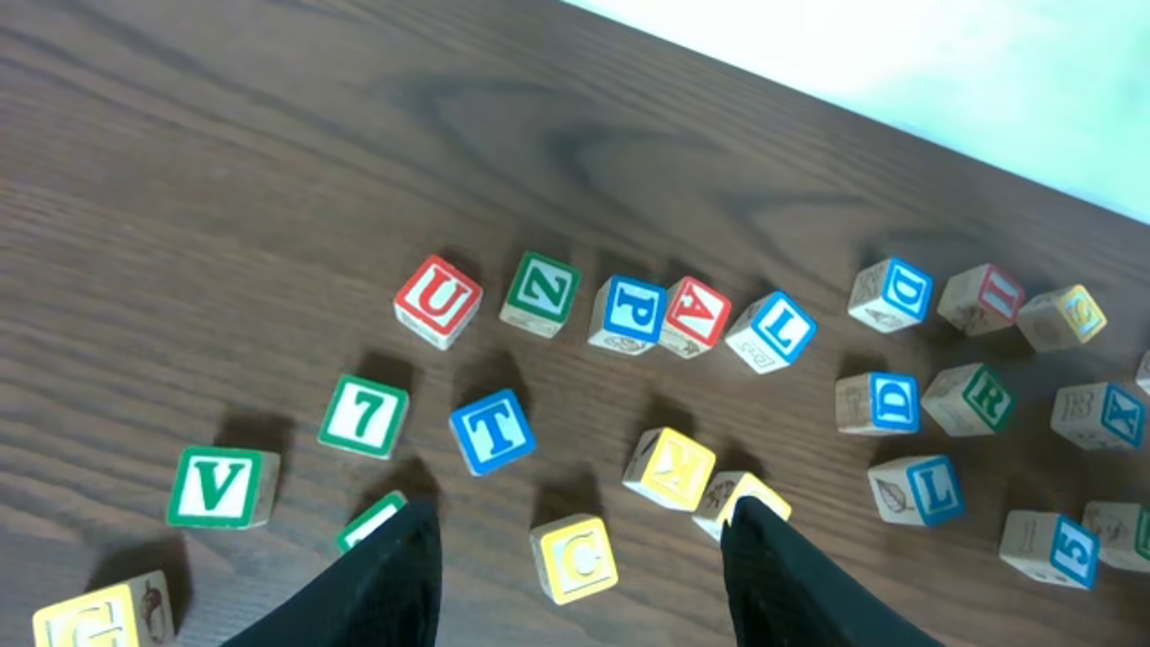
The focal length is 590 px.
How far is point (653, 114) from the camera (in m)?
0.361
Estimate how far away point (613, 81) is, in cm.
35.9
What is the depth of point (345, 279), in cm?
29.1
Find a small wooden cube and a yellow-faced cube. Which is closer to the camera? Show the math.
Small wooden cube: at (1048, 547), depth ≈ 31.7 cm
Yellow-faced cube: at (568, 541), depth ≈ 25.5 cm
Depths: 25.5 < 31.7
Closer: yellow-faced cube
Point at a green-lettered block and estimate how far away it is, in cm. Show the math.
Location: (225, 477)
Edges: (220, 528), (226, 447)
Apparent span = √((226 − 220)² + (528 − 447)²) = 81 px
Actual span ≈ 3.1 cm
Depth = focal length × actual span / apparent span = 590 × 3.1 / 81 = 22.6 cm
